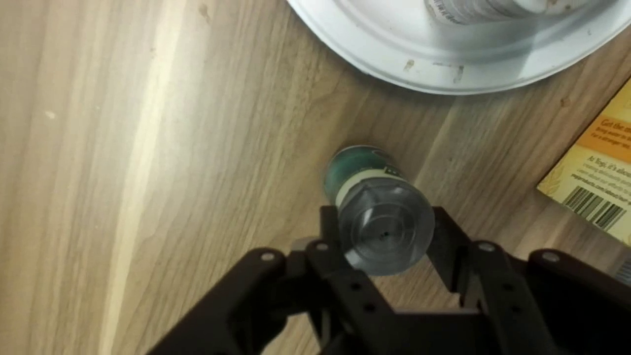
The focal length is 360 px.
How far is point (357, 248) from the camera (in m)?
0.154
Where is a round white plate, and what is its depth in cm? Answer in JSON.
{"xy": [437, 58], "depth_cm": 18.1}
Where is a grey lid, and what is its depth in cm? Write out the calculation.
Location: (386, 212)
Edge pixels: (340, 226), (434, 226)
Size in the image = 434 - 340 = 94 px
Physical size ≈ 4.0 cm
Depth = focal length · physical size / size in the image = 360 · 4.0 / 94 = 15.3 cm
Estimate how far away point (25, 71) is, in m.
0.189
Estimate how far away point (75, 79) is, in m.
0.191
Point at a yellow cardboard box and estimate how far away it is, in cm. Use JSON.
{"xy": [585, 183], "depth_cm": 19.9}
